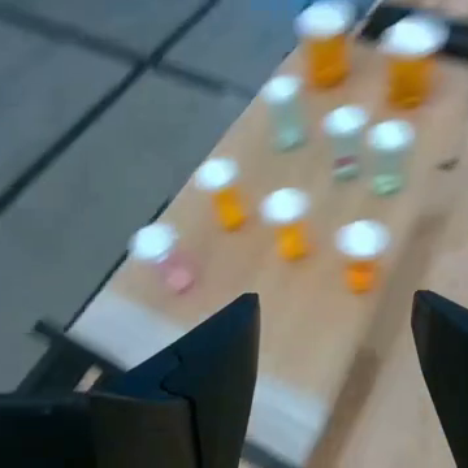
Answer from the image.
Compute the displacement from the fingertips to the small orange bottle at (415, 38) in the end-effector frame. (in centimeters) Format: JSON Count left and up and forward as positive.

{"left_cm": -8.9, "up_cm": 9.3, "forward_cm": 29.4}

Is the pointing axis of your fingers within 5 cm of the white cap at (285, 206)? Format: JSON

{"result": true}

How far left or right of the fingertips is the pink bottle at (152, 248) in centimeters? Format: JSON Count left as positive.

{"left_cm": 10.7}

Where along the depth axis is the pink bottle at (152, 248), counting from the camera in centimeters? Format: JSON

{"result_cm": 28.0}

